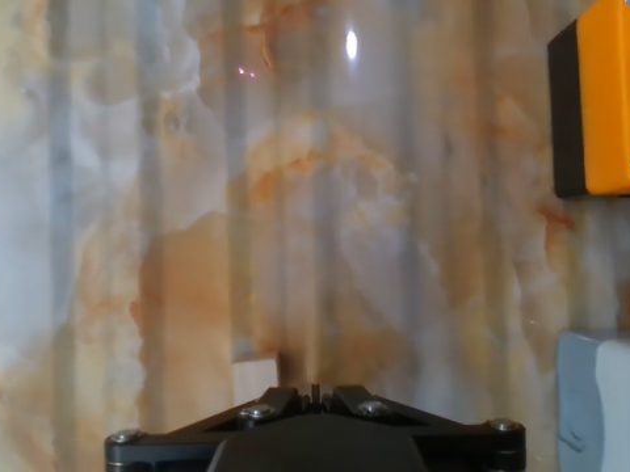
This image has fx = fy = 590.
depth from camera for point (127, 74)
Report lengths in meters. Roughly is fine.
0.28 meters.
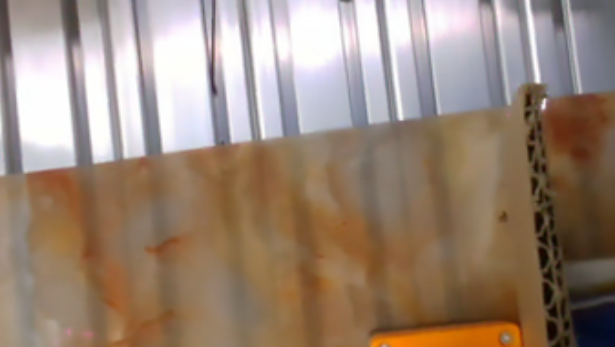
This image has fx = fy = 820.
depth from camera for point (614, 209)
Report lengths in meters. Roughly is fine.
0.46 meters.
